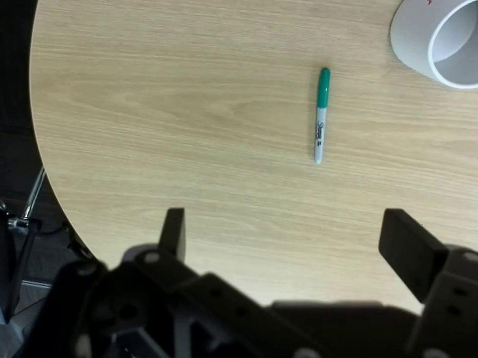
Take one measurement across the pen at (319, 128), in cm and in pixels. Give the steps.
Real span: about 13.6 cm
Endpoints: (317, 163), (325, 67)
Span in pixels = sqrt((325 - 317)^2 + (163 - 67)^2) = 96 px
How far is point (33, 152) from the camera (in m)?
1.45
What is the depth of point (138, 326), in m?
0.11
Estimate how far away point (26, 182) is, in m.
1.53
